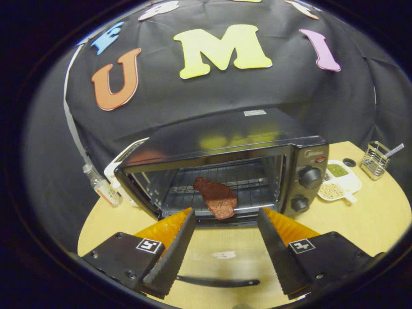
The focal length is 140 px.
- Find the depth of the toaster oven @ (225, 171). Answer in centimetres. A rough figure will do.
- 36 centimetres
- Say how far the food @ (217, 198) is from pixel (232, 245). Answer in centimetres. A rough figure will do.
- 12 centimetres
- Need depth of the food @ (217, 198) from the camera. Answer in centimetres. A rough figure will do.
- 25 centimetres
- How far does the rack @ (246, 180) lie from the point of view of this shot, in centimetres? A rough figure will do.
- 31 centimetres
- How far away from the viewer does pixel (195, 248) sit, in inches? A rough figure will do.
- 9 inches
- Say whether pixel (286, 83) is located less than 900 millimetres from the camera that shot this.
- yes
